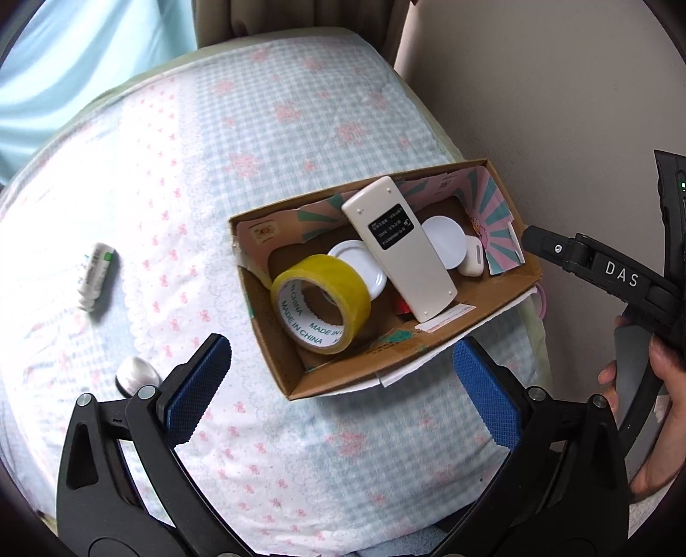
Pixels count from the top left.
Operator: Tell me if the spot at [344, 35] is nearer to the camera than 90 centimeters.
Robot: Yes
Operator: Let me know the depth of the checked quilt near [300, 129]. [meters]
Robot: 0.375 meters
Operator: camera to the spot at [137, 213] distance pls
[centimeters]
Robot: 30.8 centimeters
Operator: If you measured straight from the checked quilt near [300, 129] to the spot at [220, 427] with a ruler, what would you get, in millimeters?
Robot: 445 millimeters
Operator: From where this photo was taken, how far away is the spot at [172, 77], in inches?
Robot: 14.5 inches
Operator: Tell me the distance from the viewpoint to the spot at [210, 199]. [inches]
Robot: 13.0 inches
